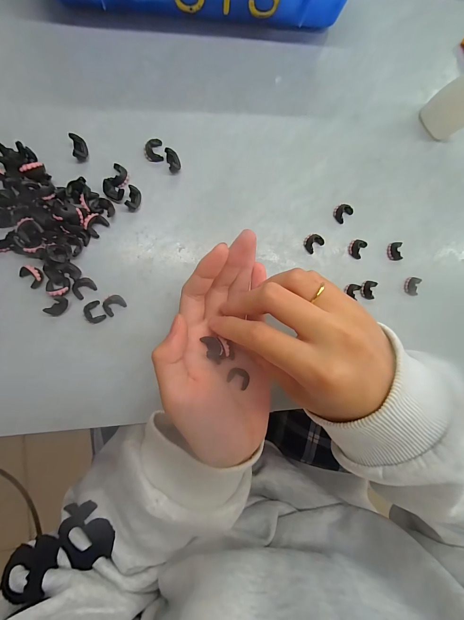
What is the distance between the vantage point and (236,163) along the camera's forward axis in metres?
0.23

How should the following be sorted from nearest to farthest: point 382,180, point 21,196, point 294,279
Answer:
point 294,279
point 21,196
point 382,180

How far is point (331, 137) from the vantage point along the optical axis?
24.1cm

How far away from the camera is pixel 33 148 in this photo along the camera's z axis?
19.7 cm

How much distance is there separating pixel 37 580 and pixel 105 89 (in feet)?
1.26

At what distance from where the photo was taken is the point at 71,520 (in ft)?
0.86

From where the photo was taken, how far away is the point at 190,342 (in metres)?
0.18

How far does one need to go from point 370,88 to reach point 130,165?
22.3 centimetres

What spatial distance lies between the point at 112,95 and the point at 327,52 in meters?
0.19

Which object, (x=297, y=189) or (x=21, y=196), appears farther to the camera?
(x=297, y=189)

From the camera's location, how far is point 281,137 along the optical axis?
0.23 m

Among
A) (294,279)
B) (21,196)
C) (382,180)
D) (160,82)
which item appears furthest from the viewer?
(382,180)

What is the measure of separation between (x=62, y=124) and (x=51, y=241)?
87 millimetres

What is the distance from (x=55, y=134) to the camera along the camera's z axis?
0.663ft

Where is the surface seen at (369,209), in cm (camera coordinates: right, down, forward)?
(12.2, -8.8, 24.5)

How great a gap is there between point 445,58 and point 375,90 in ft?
0.27

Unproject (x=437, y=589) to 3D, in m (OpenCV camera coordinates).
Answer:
(0.159, 0.216, 0.215)

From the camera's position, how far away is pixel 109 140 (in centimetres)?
21.0

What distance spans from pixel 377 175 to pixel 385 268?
0.08m

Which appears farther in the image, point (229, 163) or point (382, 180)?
point (382, 180)

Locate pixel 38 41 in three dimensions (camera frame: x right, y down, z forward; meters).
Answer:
(-0.142, -0.197, 0.204)

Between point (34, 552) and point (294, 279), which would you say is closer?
point (294, 279)

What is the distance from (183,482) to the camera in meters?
0.20
